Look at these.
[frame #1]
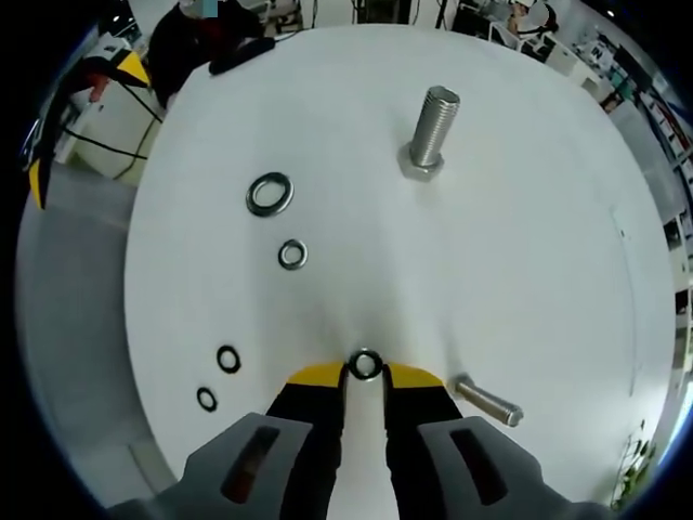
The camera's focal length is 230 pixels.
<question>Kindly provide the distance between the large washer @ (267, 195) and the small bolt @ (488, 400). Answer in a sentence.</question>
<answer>It's about 18.3 cm.</answer>
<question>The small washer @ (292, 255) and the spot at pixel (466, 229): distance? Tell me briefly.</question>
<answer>roughly 11.6 cm</answer>
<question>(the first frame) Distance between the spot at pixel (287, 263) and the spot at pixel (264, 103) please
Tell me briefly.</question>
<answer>About 17.4 cm.</answer>
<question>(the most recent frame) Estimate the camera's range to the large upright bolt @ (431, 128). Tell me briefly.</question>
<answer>Roughly 11.0 cm.</answer>
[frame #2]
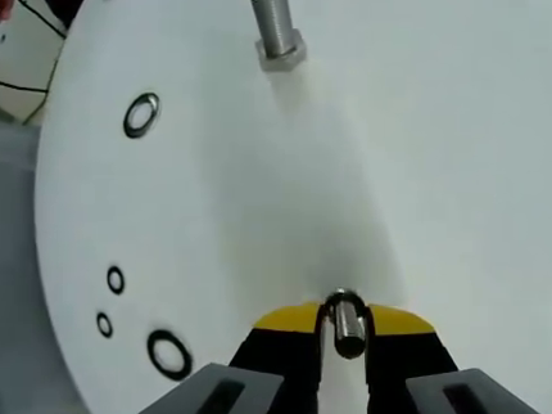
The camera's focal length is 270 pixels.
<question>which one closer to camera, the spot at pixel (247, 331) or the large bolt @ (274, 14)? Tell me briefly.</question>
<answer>Closer: the large bolt @ (274, 14)</answer>
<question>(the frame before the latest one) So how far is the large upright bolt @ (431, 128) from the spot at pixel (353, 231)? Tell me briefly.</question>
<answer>Around 8.0 cm.</answer>
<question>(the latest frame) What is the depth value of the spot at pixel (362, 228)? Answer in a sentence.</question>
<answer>It's about 13.5 cm away.</answer>
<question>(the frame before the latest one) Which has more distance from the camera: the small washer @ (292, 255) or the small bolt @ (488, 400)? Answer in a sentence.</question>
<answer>My answer is the small washer.</answer>
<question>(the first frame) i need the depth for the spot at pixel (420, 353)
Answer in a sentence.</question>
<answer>The depth is 12.5 cm.</answer>
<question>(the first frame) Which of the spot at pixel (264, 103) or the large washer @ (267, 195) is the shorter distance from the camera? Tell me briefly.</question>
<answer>Should be the large washer @ (267, 195).</answer>
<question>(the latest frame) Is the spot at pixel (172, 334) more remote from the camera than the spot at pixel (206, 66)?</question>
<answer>no</answer>
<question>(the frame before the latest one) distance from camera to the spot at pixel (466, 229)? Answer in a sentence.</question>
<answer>It's about 14.3 cm away.</answer>
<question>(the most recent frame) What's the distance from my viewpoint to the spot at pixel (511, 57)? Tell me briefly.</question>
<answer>About 12.9 cm from the camera.</answer>
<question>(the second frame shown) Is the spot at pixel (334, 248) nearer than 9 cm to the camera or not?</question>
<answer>no</answer>
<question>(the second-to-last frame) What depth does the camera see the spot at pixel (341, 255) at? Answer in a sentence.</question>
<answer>It's about 13.9 cm away.</answer>
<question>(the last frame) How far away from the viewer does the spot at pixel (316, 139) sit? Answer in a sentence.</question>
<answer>It's roughly 14.8 cm from the lens.</answer>
